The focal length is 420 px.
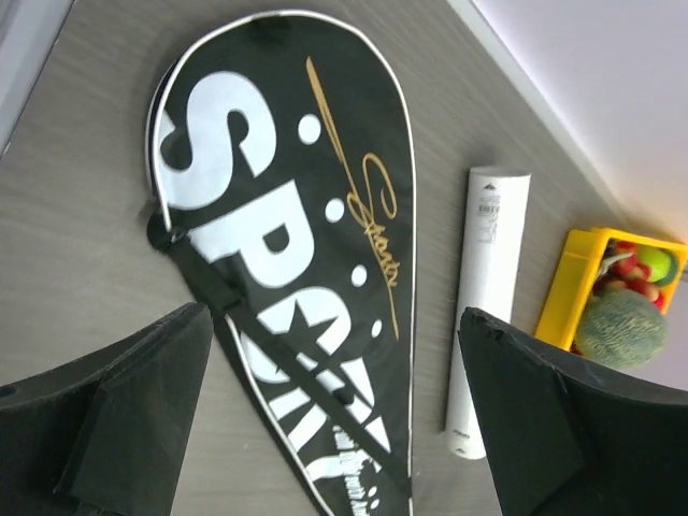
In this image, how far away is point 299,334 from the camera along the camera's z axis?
0.38 m

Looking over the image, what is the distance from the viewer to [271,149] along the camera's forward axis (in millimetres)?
320

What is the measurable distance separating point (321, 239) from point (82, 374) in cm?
28.1

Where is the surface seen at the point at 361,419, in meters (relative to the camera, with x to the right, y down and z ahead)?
(0.018, 0.171, 0.451)

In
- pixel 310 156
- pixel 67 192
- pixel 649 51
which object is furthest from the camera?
pixel 649 51

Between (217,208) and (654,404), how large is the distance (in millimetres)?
290

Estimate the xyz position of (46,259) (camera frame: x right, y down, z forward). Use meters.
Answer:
(-0.206, -0.001, 0.288)

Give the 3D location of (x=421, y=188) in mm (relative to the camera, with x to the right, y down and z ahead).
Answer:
(83, -78, 458)

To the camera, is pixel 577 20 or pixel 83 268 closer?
pixel 83 268

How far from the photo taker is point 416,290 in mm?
500

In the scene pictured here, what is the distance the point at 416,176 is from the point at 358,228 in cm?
10.7

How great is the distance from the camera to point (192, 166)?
0.960 ft

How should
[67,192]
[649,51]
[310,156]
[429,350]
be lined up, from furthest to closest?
[429,350] → [649,51] → [310,156] → [67,192]

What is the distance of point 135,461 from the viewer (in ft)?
0.32

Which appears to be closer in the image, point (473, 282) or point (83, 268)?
point (83, 268)

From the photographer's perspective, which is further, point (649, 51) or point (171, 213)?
point (649, 51)

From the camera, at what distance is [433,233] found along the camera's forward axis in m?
0.49

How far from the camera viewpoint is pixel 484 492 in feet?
2.50

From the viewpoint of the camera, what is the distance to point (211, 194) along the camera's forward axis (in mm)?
303

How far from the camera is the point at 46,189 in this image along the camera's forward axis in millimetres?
276

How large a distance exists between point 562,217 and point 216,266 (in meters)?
0.53

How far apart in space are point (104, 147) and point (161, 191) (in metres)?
0.05

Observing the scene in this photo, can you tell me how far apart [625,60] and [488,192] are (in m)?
0.18
